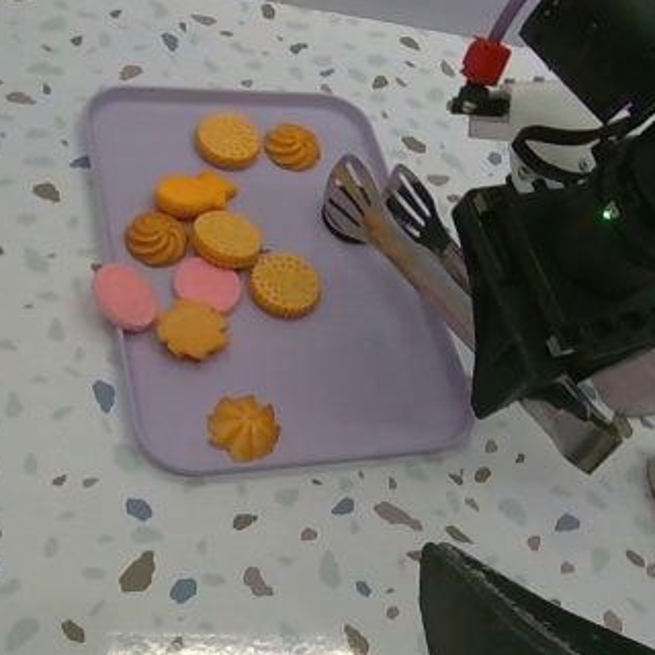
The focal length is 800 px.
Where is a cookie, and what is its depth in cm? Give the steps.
Pixel: (228, 138)
Endpoints: (197, 141), (258, 141)
Span in pixels = 258 − 197 = 61 px
Real span ≈ 4.5 cm
Depth = focal length × real span / span in pixels = 800 × 4.5 / 61 = 59.0 cm
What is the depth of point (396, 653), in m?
0.435
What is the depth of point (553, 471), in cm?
51.6
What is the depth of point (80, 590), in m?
0.414
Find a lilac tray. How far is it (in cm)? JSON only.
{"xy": [361, 377], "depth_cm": 51.4}
